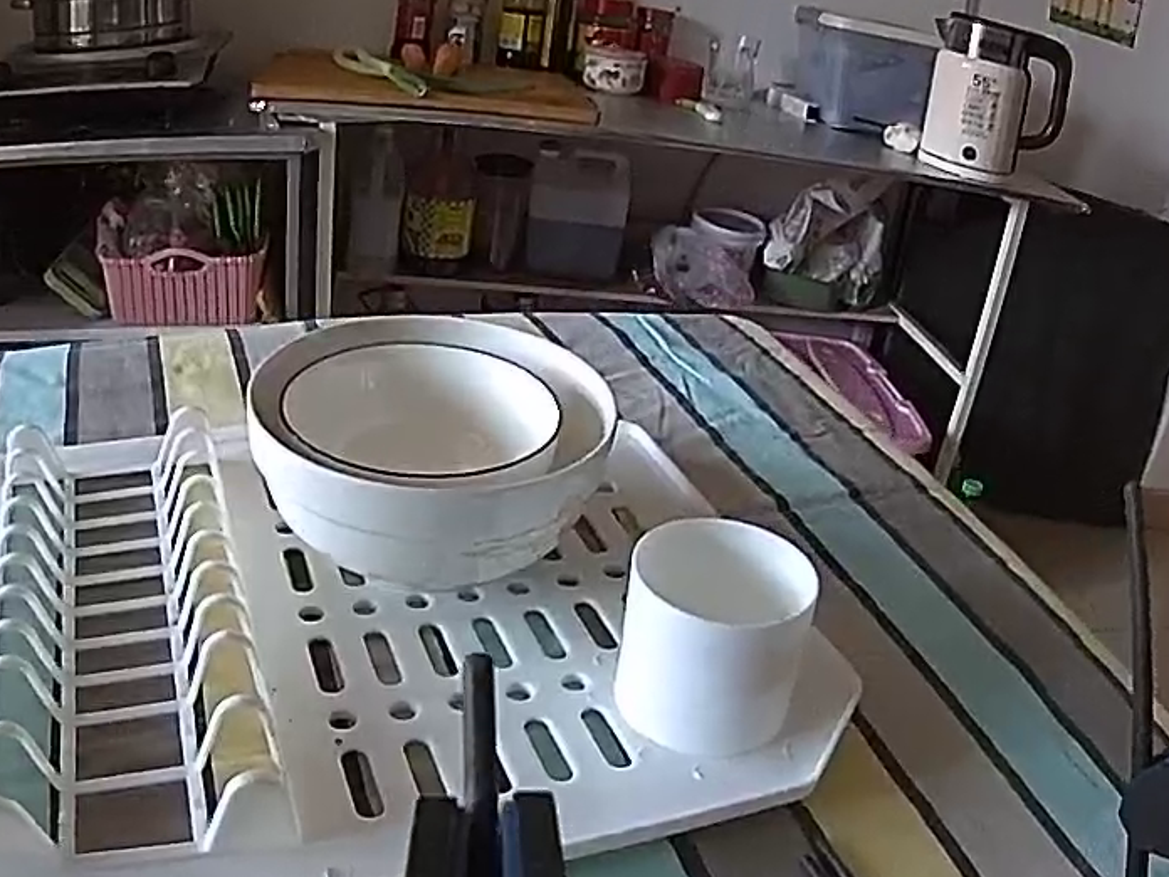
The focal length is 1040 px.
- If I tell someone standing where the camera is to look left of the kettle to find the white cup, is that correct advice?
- Yes
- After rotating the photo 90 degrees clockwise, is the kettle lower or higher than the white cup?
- Lower
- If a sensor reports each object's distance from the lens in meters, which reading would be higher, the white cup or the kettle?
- The kettle
